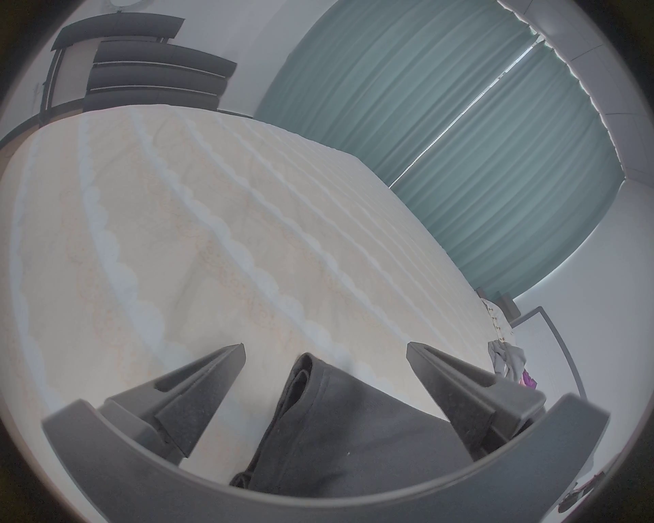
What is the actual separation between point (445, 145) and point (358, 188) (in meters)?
1.208

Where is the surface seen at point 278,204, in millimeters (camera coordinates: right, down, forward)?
(-56, -67, 197)

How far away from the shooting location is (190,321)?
0.263 ft

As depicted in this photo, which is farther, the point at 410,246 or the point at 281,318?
the point at 410,246

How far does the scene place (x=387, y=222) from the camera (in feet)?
1.498

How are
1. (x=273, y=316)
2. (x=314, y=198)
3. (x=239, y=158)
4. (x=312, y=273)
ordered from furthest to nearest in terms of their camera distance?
(x=314, y=198)
(x=239, y=158)
(x=312, y=273)
(x=273, y=316)

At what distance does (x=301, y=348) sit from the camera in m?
0.116

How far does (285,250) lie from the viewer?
16.1cm

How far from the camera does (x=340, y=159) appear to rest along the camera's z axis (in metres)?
0.677

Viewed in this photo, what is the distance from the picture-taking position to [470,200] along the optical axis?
1144 mm

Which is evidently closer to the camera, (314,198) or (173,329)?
(173,329)

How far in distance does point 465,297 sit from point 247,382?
35.16 inches

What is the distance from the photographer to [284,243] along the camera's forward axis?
0.542 feet

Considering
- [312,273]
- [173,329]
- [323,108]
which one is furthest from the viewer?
[323,108]

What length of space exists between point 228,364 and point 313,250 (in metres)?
0.135

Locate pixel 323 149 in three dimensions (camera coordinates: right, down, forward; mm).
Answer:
(-14, -431, 608)

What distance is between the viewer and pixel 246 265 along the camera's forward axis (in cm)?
12.6

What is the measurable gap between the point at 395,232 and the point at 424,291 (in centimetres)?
18.5

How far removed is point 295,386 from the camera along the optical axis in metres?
0.095

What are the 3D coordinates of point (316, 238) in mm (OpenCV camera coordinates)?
(-11, -28, 205)

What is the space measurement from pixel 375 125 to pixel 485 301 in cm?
171.5

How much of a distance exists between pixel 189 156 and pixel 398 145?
1543 mm

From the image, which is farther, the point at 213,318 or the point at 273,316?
the point at 273,316
